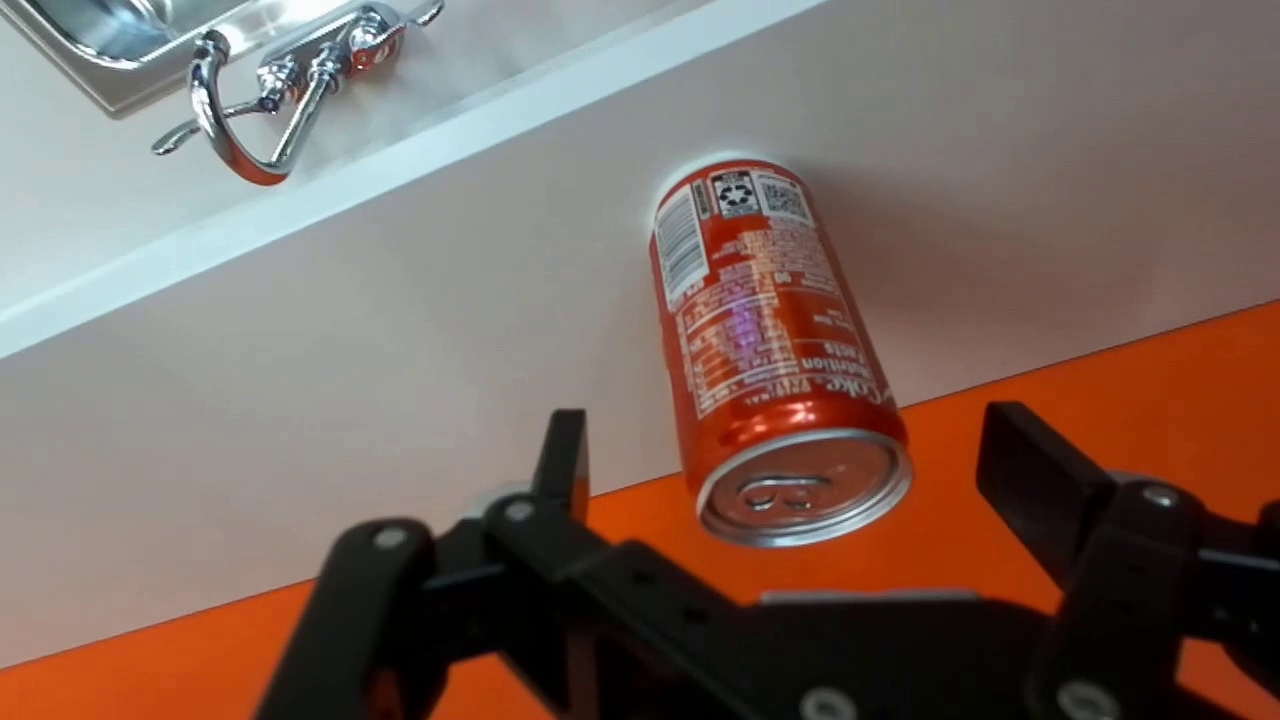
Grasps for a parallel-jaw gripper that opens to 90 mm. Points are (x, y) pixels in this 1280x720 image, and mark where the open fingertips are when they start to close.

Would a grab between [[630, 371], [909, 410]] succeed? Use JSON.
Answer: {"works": true}

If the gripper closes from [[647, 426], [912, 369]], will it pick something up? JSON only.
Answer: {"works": true}

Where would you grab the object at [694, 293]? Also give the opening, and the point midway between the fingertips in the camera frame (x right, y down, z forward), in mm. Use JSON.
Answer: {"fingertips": [[638, 429], [924, 362]], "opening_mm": 74, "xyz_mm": [33, 12, 186]}

